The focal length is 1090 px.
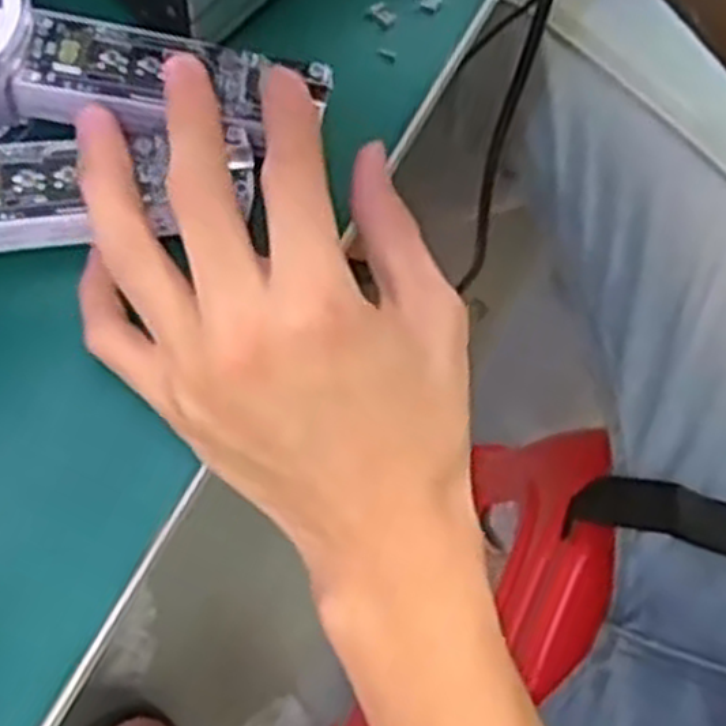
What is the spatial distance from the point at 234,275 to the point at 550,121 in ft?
1.20

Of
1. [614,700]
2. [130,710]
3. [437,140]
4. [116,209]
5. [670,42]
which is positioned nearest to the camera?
[116,209]

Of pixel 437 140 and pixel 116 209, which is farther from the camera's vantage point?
pixel 437 140

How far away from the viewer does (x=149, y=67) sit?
0.33 metres

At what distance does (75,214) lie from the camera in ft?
1.05

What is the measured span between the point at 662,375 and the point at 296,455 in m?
0.30

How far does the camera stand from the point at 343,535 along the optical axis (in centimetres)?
31.6

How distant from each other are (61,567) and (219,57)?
0.558 ft

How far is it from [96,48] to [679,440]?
34.1cm

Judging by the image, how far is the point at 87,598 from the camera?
13.85 inches

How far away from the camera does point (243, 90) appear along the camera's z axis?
1.098 feet

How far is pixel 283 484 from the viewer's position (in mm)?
316

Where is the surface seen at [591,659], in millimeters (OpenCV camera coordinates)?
(110, 143, 528)

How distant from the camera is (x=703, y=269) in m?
0.55

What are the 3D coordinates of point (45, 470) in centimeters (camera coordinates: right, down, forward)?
(-10.6, 3.6, 35.9)

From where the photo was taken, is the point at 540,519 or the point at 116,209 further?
the point at 540,519

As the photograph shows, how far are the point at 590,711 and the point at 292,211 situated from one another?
1.042 feet

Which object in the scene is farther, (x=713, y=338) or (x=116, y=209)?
(x=713, y=338)

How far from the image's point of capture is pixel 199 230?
0.992 feet

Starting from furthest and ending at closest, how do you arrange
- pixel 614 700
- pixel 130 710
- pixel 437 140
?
1. pixel 130 710
2. pixel 437 140
3. pixel 614 700

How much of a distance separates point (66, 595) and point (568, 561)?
37.7cm

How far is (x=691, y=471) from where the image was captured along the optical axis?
1.740ft

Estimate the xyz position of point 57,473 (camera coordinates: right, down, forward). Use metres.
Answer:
(-0.102, 0.037, 0.361)
